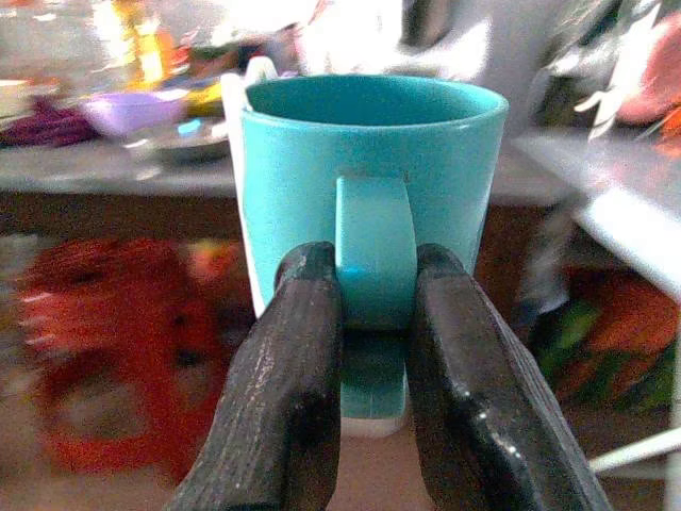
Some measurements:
Along the viewing direction, how far away is the teal mug located at [366, 160] (cm)?
9.1
Along the viewing direction, how far away is the spot at [113, 184] (cm)?
52.4
Along the viewing direction, how far away is the spot at [147, 381] (cm)?
84.4
